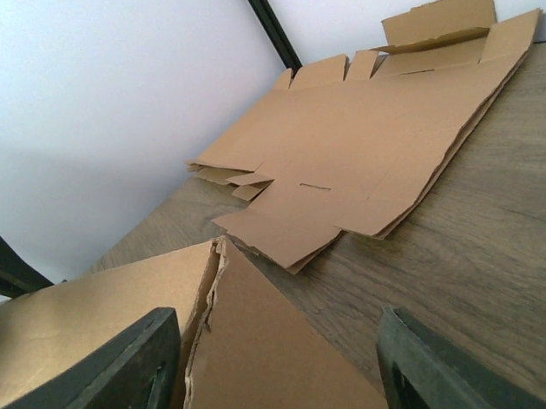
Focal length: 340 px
In the comparison between the spot at pixel (456, 354) and the spot at pixel (310, 59), the closer to the camera is the spot at pixel (456, 354).
The estimated distance from the spot at pixel (456, 354) to the spot at pixel (77, 217) is 780 mm.
Taking depth into account, the spot at pixel (89, 59) and the spot at pixel (237, 270) are 697 mm apart.
The z-distance from the camera to the spot at pixel (89, 59) is 648 mm.
Going straight from the spot at pixel (253, 29) to the spot at pixel (310, 59) covers 151 mm.
Looking through the camera, the spot at pixel (77, 217) is about 705 mm away.
The spot at pixel (139, 43) and the spot at pixel (253, 29) differ in depth, and the closer of them is the spot at pixel (139, 43).
